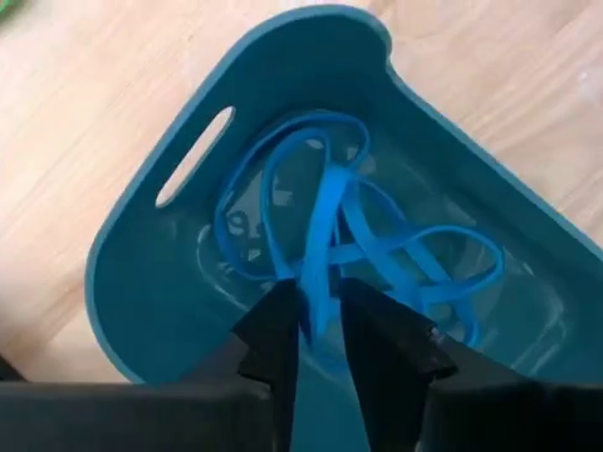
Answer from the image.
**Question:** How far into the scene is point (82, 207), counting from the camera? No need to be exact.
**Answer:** approx. 6 inches

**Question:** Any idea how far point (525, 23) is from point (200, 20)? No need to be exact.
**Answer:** approx. 5 inches

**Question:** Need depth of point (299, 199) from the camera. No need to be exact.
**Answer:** approx. 6 inches

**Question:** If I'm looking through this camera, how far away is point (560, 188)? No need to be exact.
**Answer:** approx. 6 inches

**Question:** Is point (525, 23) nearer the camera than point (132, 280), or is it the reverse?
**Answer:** point (132, 280)

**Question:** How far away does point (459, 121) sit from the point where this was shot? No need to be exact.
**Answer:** approx. 6 inches

